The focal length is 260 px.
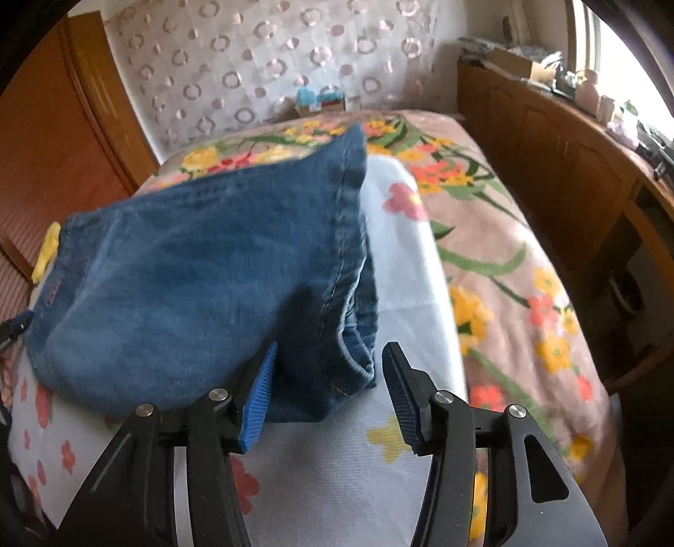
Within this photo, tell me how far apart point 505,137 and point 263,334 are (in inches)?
61.96

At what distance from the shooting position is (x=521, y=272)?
1.389 ft

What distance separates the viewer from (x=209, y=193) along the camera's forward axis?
0.206 m

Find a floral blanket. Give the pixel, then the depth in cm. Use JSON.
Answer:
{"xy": [505, 252], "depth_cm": 45.8}

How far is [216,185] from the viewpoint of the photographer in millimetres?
212

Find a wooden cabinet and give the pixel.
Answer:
(547, 168)

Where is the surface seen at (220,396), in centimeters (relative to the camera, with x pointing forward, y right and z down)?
(7.4, -3.6, 3.9)

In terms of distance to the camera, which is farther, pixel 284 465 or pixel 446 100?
pixel 446 100

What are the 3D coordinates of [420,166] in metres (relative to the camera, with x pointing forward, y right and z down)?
(0.696, 0.273, -0.337)

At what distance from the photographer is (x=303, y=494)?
9.2 centimetres

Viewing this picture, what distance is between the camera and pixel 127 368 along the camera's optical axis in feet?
0.371

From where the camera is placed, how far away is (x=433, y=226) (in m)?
0.533

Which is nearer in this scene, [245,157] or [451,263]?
[451,263]

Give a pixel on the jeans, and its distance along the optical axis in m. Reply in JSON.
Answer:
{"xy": [189, 274], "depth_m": 0.150}

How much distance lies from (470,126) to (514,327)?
1642mm

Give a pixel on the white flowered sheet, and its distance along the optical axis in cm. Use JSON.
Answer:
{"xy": [404, 261], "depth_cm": 16.5}

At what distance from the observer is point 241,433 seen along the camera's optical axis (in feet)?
0.211

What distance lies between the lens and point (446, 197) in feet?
1.924

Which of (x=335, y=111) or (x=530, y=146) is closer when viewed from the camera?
(x=530, y=146)

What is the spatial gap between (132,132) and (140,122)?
144mm

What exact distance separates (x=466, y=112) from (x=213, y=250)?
195.0 cm
